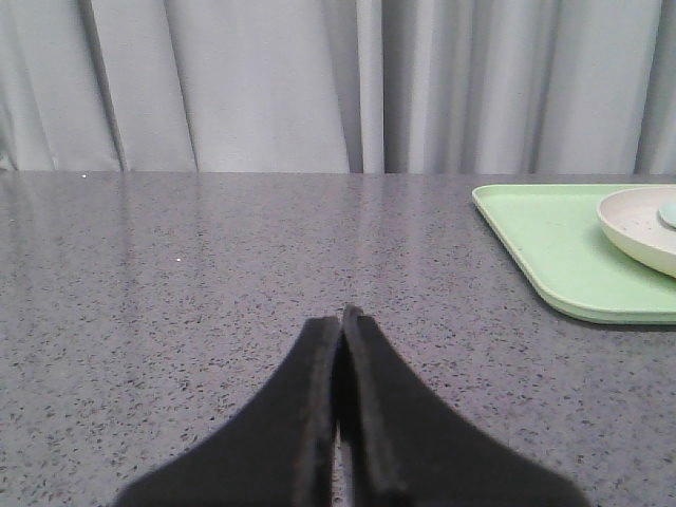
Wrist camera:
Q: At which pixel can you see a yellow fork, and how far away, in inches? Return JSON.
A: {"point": null, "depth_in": null}
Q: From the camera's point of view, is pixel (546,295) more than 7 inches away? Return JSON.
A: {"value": true}
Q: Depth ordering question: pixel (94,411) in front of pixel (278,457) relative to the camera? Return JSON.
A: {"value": false}
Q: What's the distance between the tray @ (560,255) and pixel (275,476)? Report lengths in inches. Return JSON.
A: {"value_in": 15.2}
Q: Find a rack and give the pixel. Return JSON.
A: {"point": null}
